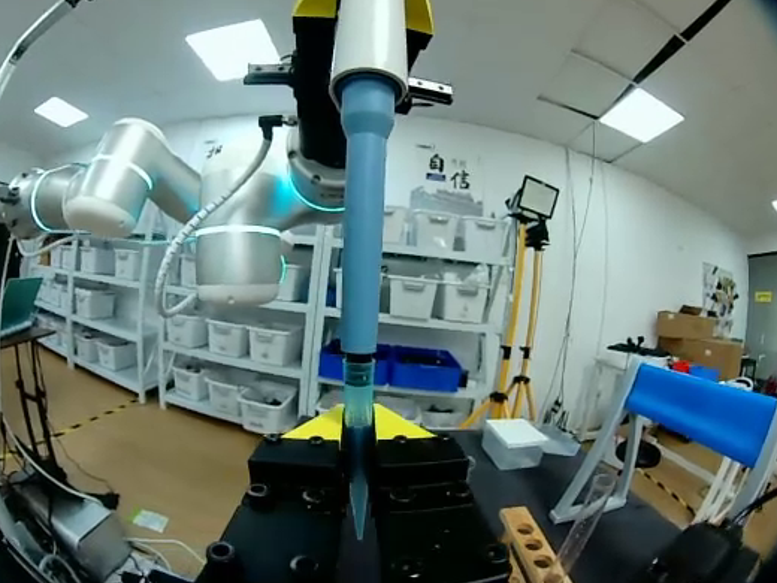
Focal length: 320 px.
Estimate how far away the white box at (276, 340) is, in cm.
205.1
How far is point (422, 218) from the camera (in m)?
1.88
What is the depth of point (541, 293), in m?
2.29
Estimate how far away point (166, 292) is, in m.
1.99
